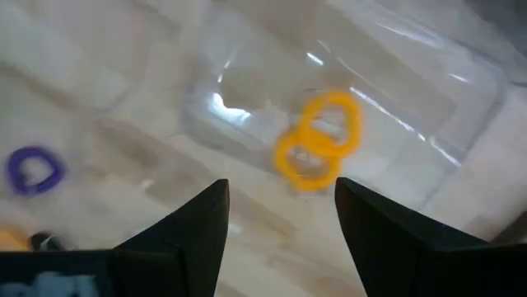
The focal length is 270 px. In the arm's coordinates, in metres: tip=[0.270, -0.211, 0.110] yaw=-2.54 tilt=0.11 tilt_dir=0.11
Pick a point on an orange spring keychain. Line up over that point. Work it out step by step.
Orange spring keychain: at (306, 137)
Spot straight below the gripper: (289, 126)
Offset right in the image ~ 0.015 m
Offset up in the image ~ -0.009 m
Image right, in the arm's axes = (cos(yaw), sin(yaw)) = (cos(-2.54), sin(-2.54)) = (-0.824, -0.566)
Image up, in the arm's axes = (-sin(yaw), cos(yaw)) = (0.566, -0.824)
Move = offset right * image right + offset up * image up = 0.015 * (-0.824, -0.566) + (-0.009) * (0.566, -0.824) = (-0.017, -0.001) m
Goal = tip + move = (0.270, -0.211) + (-0.017, -0.001) = (0.253, -0.212) m
Distance to move = sqrt((-0.017)**2 + (-0.001)**2) = 0.017 m
Lined up to begin with (within 0.02 m)? 0.017 < 0.02, so yes
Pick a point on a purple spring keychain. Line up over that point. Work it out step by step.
Purple spring keychain: at (26, 153)
Spot straight below the gripper: (289, 126)
Offset right in the image ~ -0.235 m
Offset up in the image ~ -0.026 m
Image right, in the arm's axes = (cos(yaw), sin(yaw)) = (cos(-2.54), sin(-2.54)) = (-0.824, -0.566)
Image up, in the arm's axes = (-sin(yaw), cos(yaw)) = (0.566, -0.824)
Move = offset right * image right + offset up * image up = -0.235 * (-0.824, -0.566) + (-0.026) * (0.566, -0.824) = (0.179, 0.154) m
Goal = tip + move = (0.270, -0.211) + (0.179, 0.154) = (0.449, -0.057) m
Distance to move = sqrt(0.179**2 + 0.154**2) = 0.236 m
Lined up to begin with (within 0.02 m)? 0.236 >= 0.02, so no
